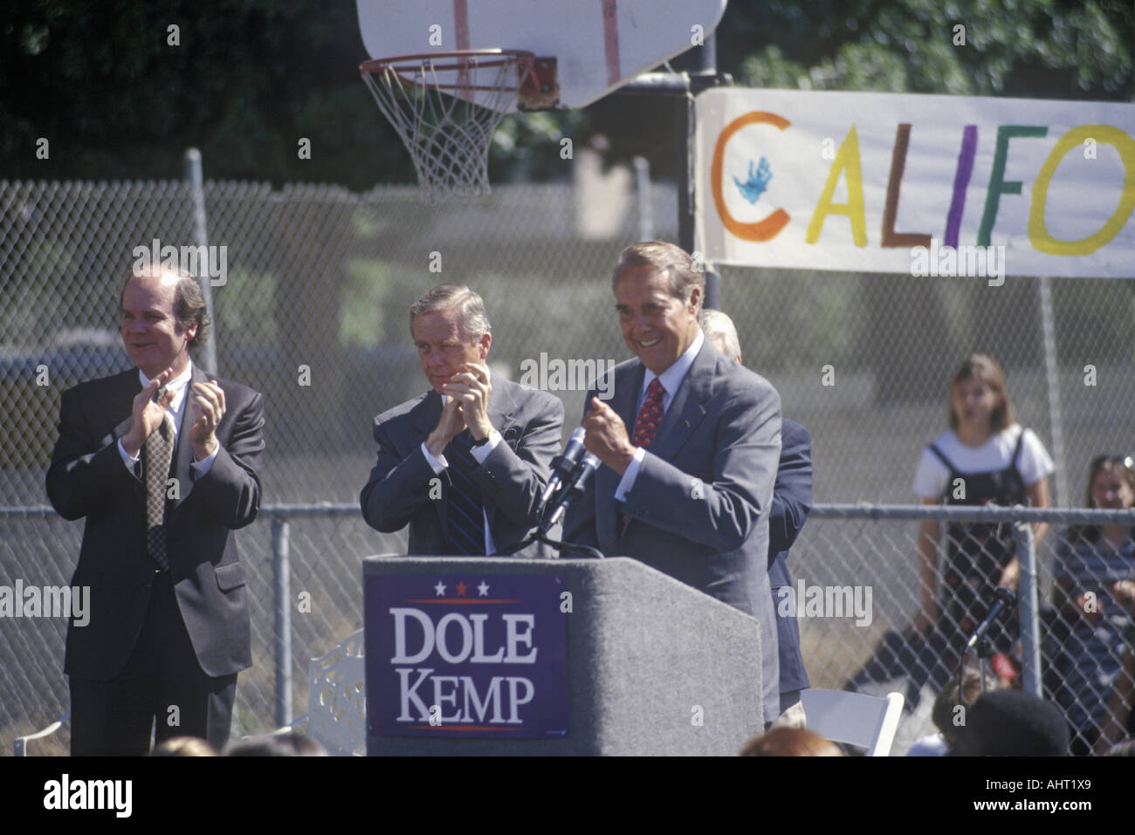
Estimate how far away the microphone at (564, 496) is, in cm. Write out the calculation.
Opposite edges: (589, 453), (538, 529)
Physical span across the line of sight ≈ 22.4 cm
Span in pixels = √((589 - 538)² + (529 - 453)²) = 92 px
Focal length ≈ 1330 px
Depth = focal length × physical span / span in pixels = 1330 × 22.4 / 92 = 323.8 cm
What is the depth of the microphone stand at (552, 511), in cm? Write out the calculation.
Opposite edges: (569, 452), (569, 554)
Physical span across the line of sight ≈ 24.7 cm
Span in pixels = 554 - 452 = 102 px
Depth = focal length × physical span / span in pixels = 1330 × 24.7 / 102 = 322.1 cm
